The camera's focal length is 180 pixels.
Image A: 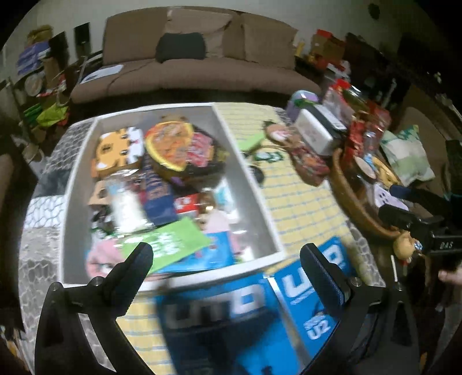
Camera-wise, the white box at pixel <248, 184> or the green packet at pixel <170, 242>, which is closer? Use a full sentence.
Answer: For the white box at pixel <248, 184> versus the green packet at pixel <170, 242>, closer to the camera is the green packet.
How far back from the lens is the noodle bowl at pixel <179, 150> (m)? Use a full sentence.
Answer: The noodle bowl at pixel <179, 150> is at a depth of 0.321 meters.
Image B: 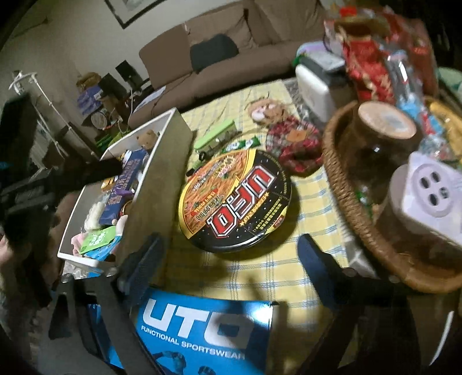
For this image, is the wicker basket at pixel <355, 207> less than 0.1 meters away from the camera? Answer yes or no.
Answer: no
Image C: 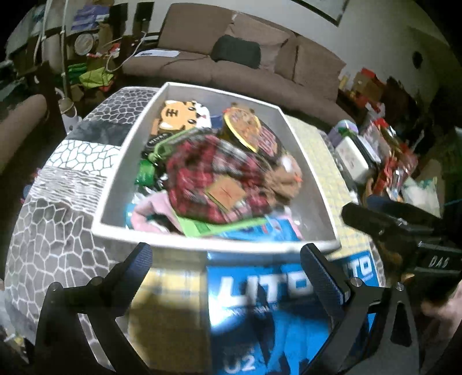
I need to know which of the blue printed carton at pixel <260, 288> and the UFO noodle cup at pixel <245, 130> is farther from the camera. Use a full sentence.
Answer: Checking the blue printed carton at pixel <260, 288> against the UFO noodle cup at pixel <245, 130>, the farther from the camera turns out to be the UFO noodle cup.
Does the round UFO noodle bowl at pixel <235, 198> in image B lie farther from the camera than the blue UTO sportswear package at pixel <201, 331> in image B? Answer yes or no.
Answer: yes
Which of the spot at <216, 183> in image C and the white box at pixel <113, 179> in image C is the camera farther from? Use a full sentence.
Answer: Between the spot at <216, 183> in image C and the white box at pixel <113, 179> in image C, the object deeper in the scene is the spot at <216, 183> in image C.
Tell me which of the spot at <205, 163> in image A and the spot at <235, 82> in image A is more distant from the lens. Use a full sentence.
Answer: Between the spot at <205, 163> in image A and the spot at <235, 82> in image A, the object deeper in the scene is the spot at <235, 82> in image A.
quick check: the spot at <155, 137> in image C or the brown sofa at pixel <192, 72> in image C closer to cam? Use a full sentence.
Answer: Comparing the spot at <155, 137> in image C and the brown sofa at pixel <192, 72> in image C, the smaller distance from the camera belongs to the spot at <155, 137> in image C.
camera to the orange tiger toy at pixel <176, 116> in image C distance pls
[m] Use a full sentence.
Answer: By my estimate, the orange tiger toy at pixel <176, 116> in image C is 0.356 meters from the camera.
